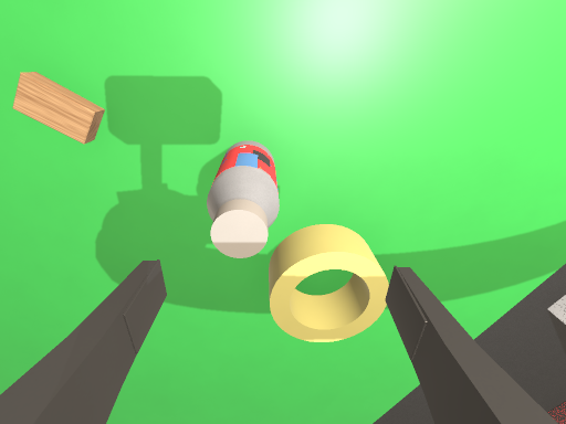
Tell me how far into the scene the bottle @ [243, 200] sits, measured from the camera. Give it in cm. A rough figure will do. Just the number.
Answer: 15
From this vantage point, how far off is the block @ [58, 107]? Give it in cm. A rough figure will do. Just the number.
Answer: 21
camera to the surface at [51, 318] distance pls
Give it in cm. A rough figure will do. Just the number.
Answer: 32
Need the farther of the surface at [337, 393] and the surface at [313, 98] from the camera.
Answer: surface at [337, 393]
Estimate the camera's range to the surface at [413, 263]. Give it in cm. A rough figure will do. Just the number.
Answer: 32
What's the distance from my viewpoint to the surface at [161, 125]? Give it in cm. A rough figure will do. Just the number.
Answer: 23
